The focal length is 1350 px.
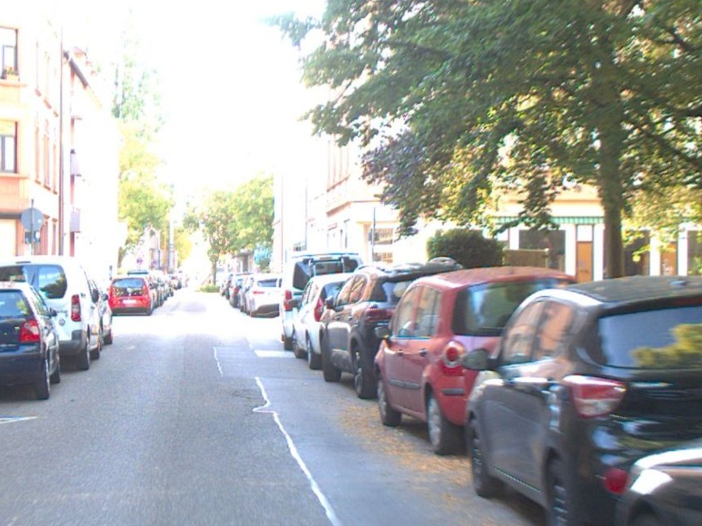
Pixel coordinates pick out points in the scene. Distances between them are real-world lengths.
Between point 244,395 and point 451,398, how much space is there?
17.9ft

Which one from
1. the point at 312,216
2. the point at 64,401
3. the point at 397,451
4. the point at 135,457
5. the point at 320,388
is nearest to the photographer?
the point at 135,457

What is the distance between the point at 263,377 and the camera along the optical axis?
798 inches

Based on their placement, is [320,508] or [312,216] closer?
[320,508]

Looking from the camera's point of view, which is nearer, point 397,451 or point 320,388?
point 397,451

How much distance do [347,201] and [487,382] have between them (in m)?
41.0

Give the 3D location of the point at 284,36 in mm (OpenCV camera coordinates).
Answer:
(-1176, -3811, 23858)

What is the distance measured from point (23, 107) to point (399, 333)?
37.5 m

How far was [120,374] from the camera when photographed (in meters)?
20.2

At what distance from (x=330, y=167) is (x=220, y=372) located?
38.9 metres

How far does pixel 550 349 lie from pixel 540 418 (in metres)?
0.41

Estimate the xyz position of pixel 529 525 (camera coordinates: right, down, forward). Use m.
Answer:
(1.13, 1.61, 8.80)

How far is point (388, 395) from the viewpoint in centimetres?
1474

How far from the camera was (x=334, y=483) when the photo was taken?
10.2m

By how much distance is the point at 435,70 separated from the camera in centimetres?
2295

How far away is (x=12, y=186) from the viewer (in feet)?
159

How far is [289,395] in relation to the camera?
17.4 m

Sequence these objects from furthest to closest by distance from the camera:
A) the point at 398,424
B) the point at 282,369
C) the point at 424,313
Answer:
the point at 282,369
the point at 398,424
the point at 424,313

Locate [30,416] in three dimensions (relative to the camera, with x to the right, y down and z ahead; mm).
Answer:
(-3552, 1618, 14734)

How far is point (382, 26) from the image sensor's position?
2861cm

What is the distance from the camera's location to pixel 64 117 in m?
64.2

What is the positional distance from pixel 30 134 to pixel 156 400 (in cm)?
3495

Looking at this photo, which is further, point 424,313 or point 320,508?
point 424,313
